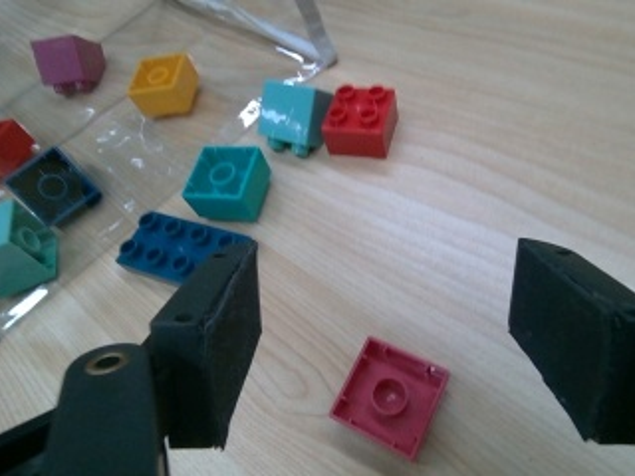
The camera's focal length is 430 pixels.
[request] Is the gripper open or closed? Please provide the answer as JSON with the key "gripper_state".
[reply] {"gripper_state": "open"}
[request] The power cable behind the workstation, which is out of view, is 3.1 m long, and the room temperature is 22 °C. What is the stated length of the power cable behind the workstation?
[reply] The power cable is stated to be 3.1 m long.
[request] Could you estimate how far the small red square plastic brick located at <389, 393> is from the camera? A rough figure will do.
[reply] Roughly 0.15 m from the viewpoint.
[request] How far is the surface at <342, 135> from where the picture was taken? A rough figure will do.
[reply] Somewhere near 0.21 m.
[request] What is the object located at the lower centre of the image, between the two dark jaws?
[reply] It is a dark pinkish-red square toy building brick with its hollow underside facing up.
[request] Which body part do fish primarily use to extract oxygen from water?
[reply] Fish primarily use their gills to extract oxygen from water.
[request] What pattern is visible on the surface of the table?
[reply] Light wood grain
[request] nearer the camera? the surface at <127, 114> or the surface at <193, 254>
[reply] It's the surface at <193, 254>.
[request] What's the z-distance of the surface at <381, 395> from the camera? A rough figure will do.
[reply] Estimated at 0.15 m.
